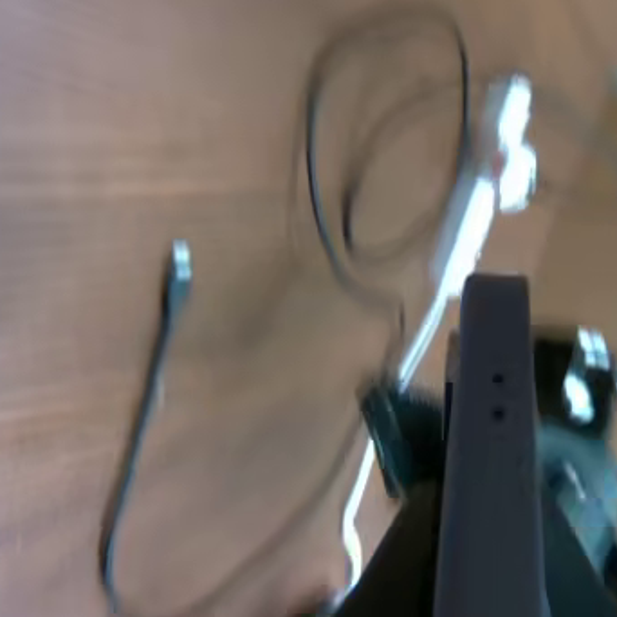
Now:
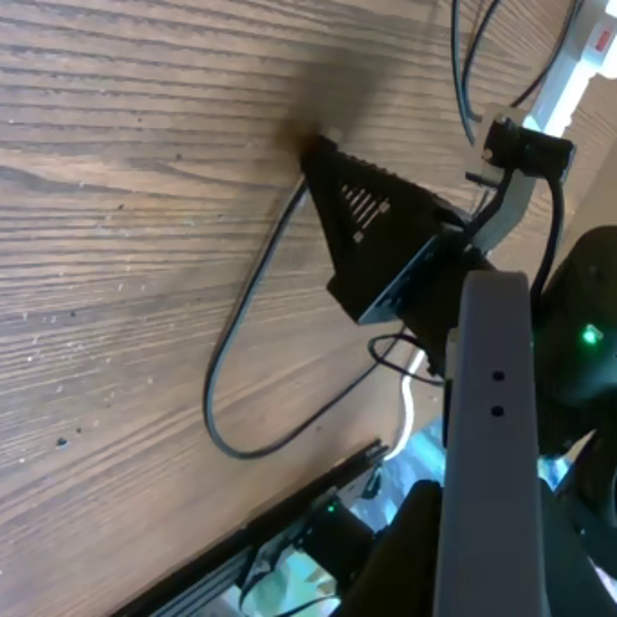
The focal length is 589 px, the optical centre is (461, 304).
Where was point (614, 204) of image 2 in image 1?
[555, 299]
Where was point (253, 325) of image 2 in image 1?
[125, 528]
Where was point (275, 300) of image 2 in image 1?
[149, 496]
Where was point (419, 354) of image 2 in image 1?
[357, 492]
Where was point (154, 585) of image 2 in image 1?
out of view
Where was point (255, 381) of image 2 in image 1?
[141, 582]
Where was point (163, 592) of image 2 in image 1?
out of view
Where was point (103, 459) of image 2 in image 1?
out of view
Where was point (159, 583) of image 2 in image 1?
out of view
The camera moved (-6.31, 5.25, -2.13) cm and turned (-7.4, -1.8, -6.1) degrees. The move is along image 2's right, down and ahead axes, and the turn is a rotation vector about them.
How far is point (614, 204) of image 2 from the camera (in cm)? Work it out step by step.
Match in image 1: (555, 299)
Lens distortion: small
With the camera's turn undone = (555, 299) rotated by (7.4, 1.8, 6.1) degrees = (579, 234)
Disparity in x = 579 - 614 = -35 px
Pixels from centre = 579 - 461 = 118 px
Depth = (focal length * move right - pixels from centre * move ahead) / disparity = (589 * (-6.31) - 118 * (-2.13)) / (-35) = (-3716.59 - (-251.34)) / (-35) = -3465.25 / (-35) = 99.0 cm
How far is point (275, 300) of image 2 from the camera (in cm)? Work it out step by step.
Match in image 1: (149, 496)
Lens distortion: small
With the camera's turn undone = (149, 496) rotated by (7.4, 1.8, 6.1) degrees = (167, 381)
Disparity in x = 167 - 275 = -108 px
Pixels from centre = 167 - 461 = -294 px
Depth = (focal length * move right - pixels from centre * move ahead) / disparity = (589 * (-6.31) - (-294) * (-2.13)) / (-108) = (-3716.59 - 626.22) / (-108) = -4342.81 / (-108) = 40.2 cm
